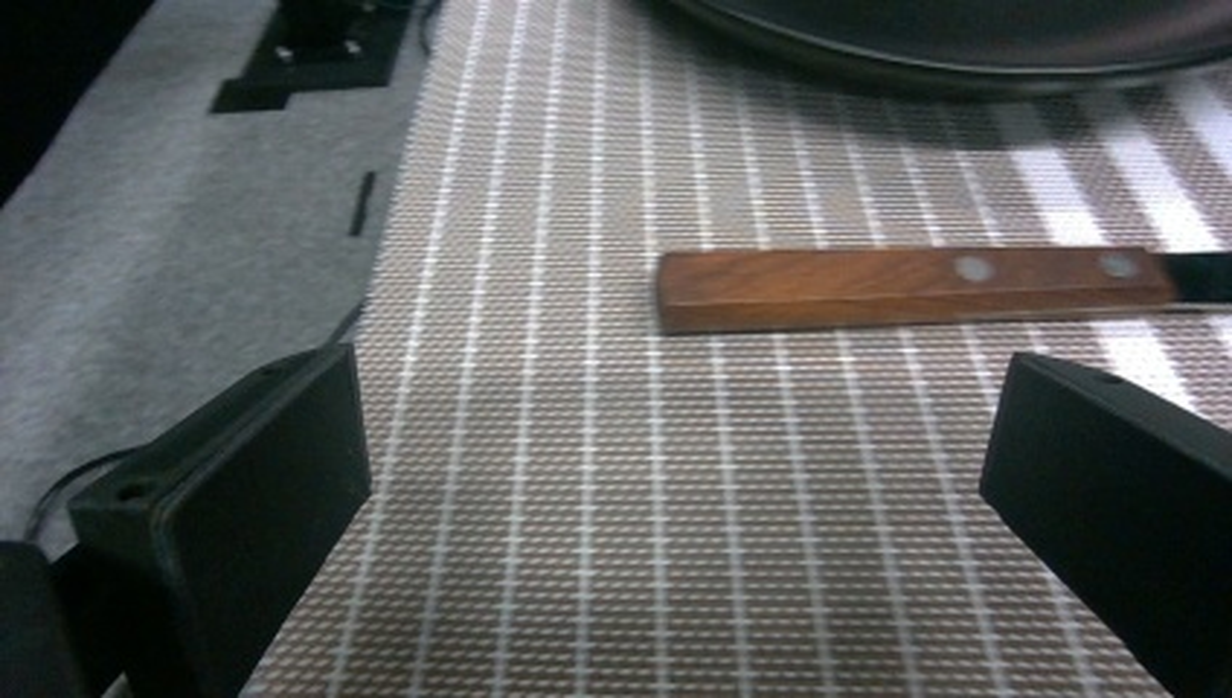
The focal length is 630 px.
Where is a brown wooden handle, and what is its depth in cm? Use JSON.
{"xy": [730, 292], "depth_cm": 12.8}
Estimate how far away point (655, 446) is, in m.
0.122
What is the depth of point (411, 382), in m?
0.133
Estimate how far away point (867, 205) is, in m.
0.150
